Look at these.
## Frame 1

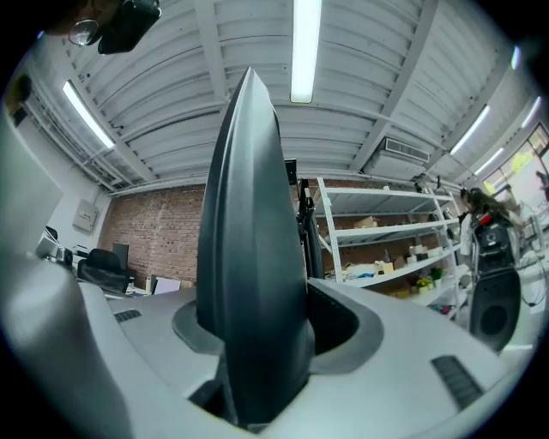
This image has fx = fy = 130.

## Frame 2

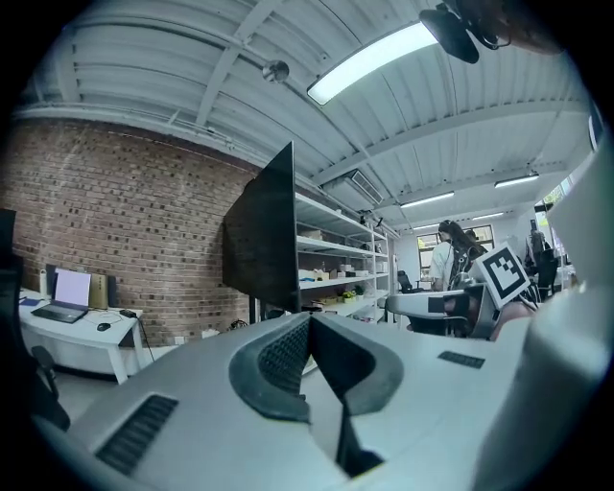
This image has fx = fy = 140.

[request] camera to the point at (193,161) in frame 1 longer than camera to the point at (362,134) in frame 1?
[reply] Yep.
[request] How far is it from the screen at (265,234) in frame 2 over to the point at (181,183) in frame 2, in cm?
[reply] ~131 cm.
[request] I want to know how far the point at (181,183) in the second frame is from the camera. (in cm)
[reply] ~114 cm.
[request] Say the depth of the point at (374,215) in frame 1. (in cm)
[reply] ~172 cm.
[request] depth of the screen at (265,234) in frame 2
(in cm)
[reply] ~67 cm.
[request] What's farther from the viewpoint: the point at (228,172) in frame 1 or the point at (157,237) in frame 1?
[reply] The point at (157,237) in frame 1.
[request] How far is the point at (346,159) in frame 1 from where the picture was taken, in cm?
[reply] ~205 cm.
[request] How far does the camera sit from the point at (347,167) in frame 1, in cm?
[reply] ~223 cm.
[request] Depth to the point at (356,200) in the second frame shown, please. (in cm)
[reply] ~294 cm.
